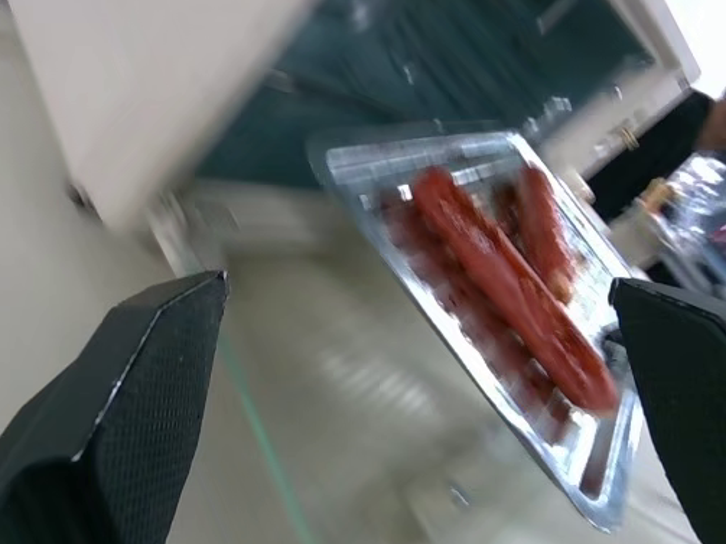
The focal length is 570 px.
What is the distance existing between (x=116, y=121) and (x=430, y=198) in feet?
0.367

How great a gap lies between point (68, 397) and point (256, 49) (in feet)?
0.368

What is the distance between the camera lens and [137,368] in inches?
2.71

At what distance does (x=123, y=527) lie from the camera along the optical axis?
65 millimetres

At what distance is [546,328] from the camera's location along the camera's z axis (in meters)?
0.205

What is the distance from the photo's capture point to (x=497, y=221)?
0.864 feet

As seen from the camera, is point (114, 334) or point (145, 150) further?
point (145, 150)

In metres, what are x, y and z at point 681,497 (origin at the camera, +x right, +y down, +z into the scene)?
(0.045, 0.032, 0.080)

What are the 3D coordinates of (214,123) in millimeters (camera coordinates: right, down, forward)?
(-44, -44, 168)

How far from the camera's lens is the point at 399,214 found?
8.04 inches

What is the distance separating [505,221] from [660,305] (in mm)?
189

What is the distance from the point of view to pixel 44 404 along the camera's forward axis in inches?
2.50

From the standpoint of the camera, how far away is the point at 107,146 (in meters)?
0.188

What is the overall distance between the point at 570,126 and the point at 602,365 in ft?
0.748

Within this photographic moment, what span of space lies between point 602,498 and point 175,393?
155mm

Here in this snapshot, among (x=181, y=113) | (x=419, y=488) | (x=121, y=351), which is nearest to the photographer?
(x=121, y=351)

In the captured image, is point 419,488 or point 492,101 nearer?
point 419,488

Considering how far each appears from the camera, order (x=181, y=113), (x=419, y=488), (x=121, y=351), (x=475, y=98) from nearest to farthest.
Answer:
(x=121, y=351) → (x=181, y=113) → (x=419, y=488) → (x=475, y=98)

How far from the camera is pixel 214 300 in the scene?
0.099 m

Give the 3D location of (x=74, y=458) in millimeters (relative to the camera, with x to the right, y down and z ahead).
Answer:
(-29, 19, 58)

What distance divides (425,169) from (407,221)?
3.7cm

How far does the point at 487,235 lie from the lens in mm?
217

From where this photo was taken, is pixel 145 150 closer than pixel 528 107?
Yes
